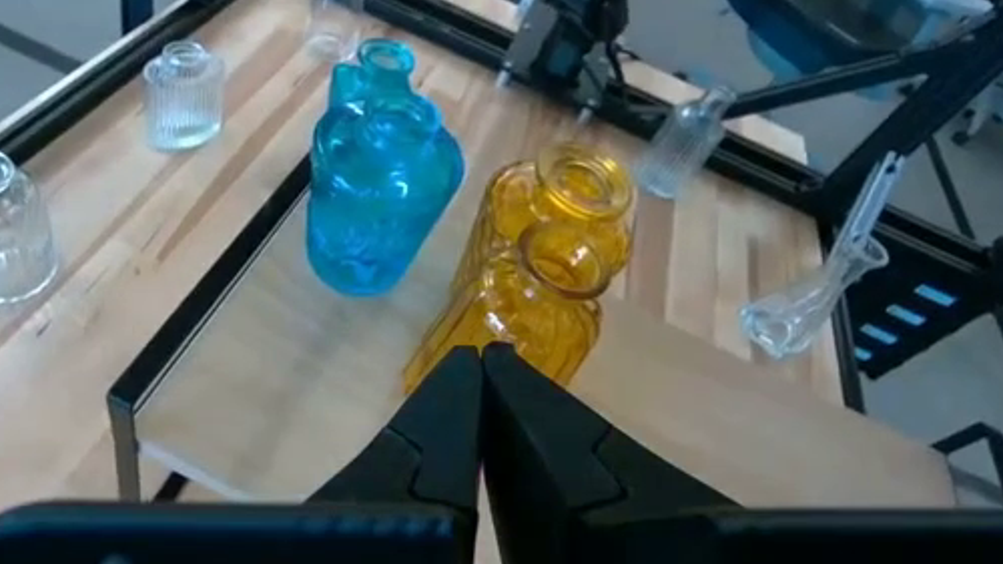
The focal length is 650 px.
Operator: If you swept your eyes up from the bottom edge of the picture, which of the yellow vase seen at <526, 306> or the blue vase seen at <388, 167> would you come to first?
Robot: the yellow vase
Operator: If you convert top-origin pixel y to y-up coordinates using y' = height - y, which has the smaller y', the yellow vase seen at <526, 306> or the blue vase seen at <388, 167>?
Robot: the yellow vase
